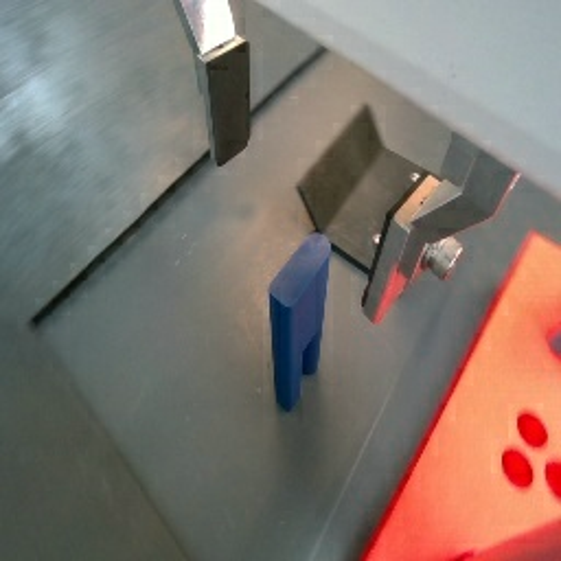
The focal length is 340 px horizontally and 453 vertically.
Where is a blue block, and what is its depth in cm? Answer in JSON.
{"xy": [296, 296], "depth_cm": 16.5}
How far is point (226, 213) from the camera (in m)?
0.336
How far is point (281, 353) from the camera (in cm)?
19.3
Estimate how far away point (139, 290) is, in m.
0.297
